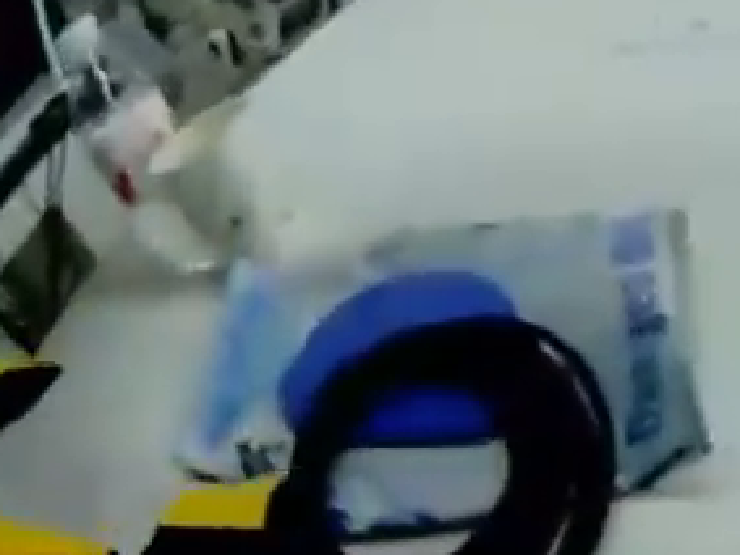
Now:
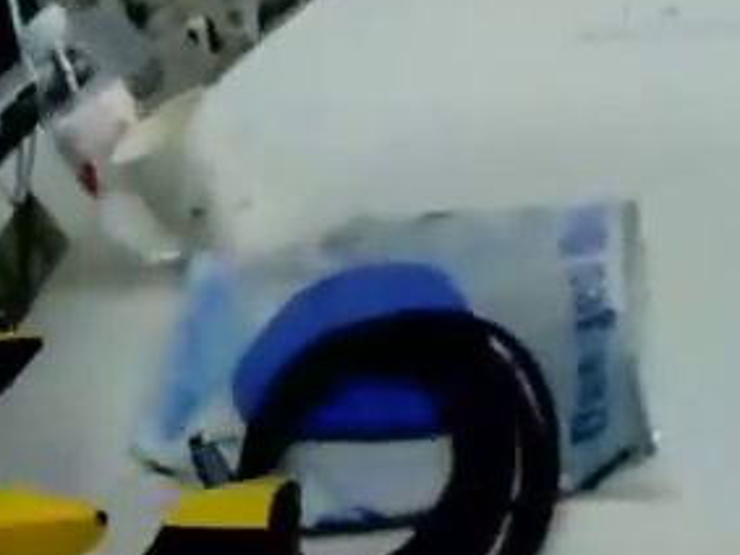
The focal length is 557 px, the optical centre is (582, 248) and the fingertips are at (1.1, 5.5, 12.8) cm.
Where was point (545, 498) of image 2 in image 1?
[601, 497]
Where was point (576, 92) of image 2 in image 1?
[612, 104]
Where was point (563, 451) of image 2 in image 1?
[619, 452]
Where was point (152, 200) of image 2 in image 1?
[191, 210]
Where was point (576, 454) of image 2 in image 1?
[632, 454]
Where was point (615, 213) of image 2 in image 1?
[662, 222]
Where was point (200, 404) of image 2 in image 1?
[243, 413]
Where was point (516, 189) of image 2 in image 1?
[555, 201]
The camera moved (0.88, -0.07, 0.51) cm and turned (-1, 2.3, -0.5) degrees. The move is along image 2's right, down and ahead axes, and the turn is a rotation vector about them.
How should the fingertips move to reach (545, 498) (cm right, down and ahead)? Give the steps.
Match in image 1: (601, 497)
Lens distortion: too large to triangulate
Estimated depth: about 13.6 cm
Right of the camera: about -1.0 cm
Down from the camera: about 6.6 cm
From the fingertips = (right, down, depth) - fingertips = (-1.0, 6.6, 13.6) - (1.1, 5.5, 12.8) = (-2.1, 1.1, 0.8) cm
Between the fingers? maybe
